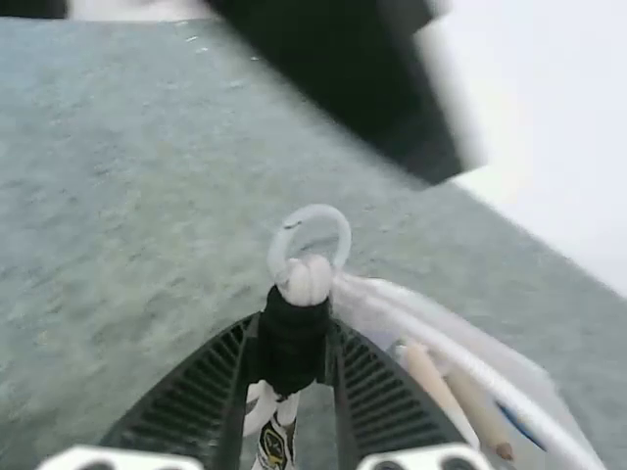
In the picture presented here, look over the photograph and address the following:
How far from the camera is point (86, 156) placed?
34.2 centimetres

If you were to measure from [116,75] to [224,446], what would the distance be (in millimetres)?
443

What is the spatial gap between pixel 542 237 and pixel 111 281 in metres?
0.38

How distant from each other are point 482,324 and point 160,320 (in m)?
0.22

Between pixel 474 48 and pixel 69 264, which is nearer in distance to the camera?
pixel 69 264

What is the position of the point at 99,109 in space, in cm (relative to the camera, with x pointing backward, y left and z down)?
(-38.9, 19.5, -11.1)

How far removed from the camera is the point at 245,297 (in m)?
0.28

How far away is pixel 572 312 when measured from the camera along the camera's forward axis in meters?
0.35

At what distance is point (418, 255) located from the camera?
0.36 metres

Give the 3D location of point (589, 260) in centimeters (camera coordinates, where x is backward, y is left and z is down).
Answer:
(-40.6, -24.5, 2.3)

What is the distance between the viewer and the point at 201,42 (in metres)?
0.54

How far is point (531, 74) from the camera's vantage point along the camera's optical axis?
0.41m

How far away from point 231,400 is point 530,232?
40.8 cm

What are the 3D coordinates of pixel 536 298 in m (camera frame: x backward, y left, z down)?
(-0.355, -0.172, 0.050)

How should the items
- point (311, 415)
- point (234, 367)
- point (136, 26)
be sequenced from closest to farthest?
1. point (234, 367)
2. point (311, 415)
3. point (136, 26)

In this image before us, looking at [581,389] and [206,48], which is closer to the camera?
[581,389]

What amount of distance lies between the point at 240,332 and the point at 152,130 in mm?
316

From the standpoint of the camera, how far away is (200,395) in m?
0.09

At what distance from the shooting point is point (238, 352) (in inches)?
4.39

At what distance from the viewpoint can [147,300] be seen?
26.2cm

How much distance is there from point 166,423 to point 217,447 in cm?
1.2

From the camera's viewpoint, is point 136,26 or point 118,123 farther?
point 136,26

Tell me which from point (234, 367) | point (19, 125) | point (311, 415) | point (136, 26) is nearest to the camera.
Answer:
point (234, 367)
